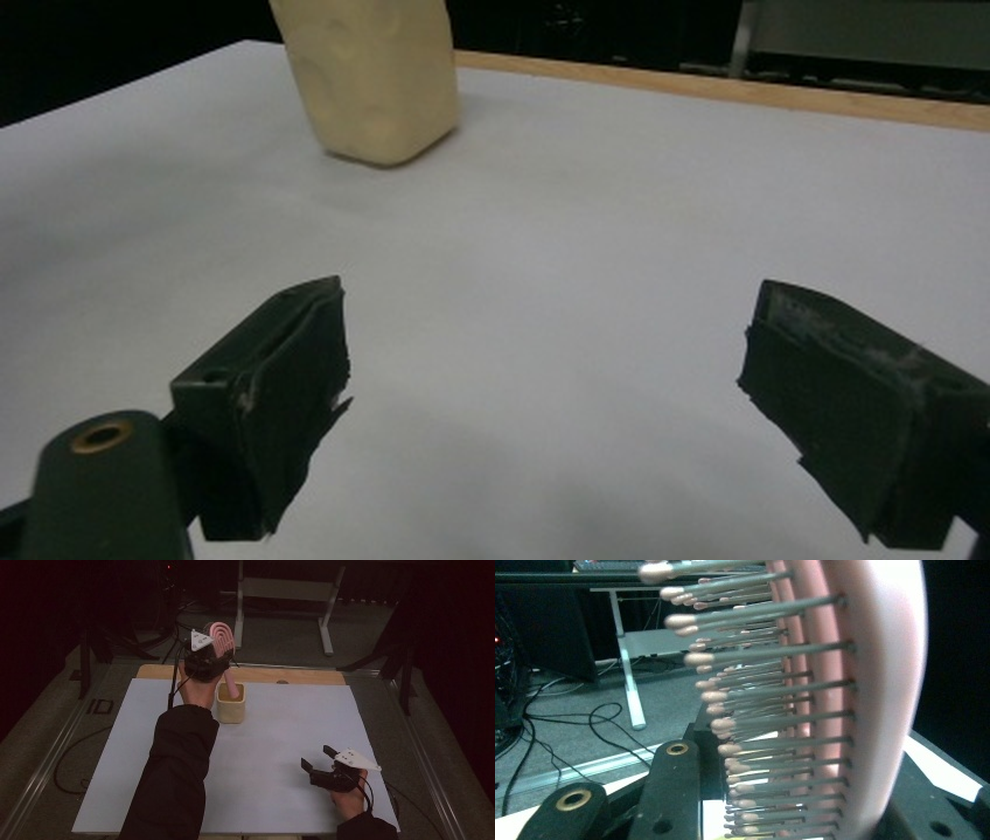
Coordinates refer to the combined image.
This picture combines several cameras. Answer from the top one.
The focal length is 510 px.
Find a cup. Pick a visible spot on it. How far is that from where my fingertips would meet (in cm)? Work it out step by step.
Where the fingertips would meet: at (534, 309), depth: about 11.2 cm
Cup: at (375, 80), depth: about 28.5 cm
Ahead = object depth - fingertip depth = 28.5 - 11.2 = 17.3 cm
Right of the fingertips: about -7.6 cm
Down from the fingertips: about -11.9 cm
Straight-line distance = sqrt(ahead^2 + right^2 + down^2) = sqrt(17.3^2 + (-7.6)^2 + (-11.9)^2) = 22.3 cm
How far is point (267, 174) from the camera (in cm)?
34.1
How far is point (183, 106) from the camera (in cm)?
45.9
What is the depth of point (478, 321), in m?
0.219
